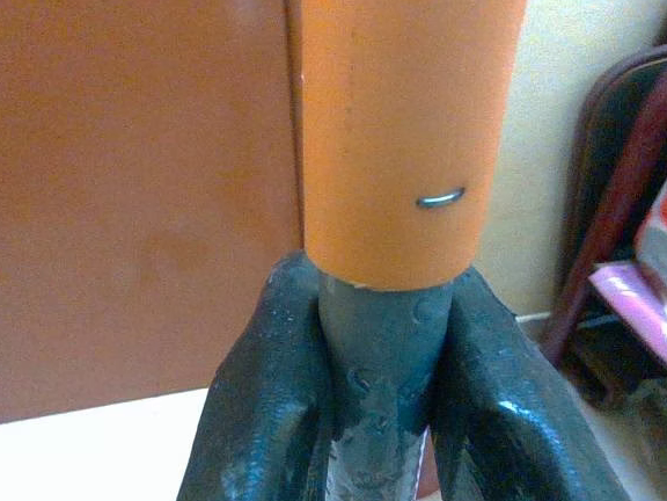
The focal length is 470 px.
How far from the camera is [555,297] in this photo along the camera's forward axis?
3.014 feet

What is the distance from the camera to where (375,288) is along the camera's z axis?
0.198ft

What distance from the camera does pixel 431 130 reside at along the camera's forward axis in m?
0.054

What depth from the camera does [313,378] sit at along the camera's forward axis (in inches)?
2.58

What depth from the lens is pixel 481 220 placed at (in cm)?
6.2

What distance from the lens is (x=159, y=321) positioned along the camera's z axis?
839 mm

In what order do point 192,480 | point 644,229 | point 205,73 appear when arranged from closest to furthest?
point 192,480 < point 205,73 < point 644,229

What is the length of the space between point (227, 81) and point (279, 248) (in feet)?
0.954

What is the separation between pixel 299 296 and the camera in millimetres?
74

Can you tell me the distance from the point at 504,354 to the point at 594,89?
2.599 ft

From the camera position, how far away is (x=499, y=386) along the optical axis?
0.199 feet

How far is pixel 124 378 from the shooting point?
898 millimetres

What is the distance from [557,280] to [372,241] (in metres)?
0.941

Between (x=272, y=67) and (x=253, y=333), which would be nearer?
(x=253, y=333)

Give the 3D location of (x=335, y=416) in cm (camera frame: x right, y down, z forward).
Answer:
(0.0, 2.8, 7.9)

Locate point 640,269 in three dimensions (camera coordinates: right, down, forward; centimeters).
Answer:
(49.0, 3.1, 75.1)

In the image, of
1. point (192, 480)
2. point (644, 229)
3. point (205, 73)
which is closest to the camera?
point (192, 480)

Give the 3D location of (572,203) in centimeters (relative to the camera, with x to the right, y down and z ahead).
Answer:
(41.4, -8.1, 81.7)

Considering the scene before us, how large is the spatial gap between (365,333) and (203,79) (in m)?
0.622

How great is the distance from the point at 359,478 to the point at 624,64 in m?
0.801

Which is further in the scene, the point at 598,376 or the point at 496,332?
the point at 598,376

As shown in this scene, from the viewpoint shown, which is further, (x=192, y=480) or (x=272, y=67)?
(x=272, y=67)
